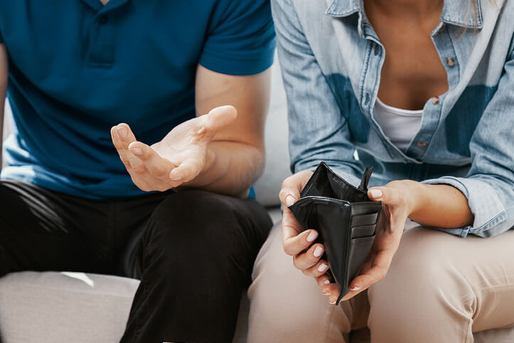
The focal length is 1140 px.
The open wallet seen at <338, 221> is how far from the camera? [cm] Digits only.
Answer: 112.7
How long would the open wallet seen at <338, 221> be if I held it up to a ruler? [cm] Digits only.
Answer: 13.3
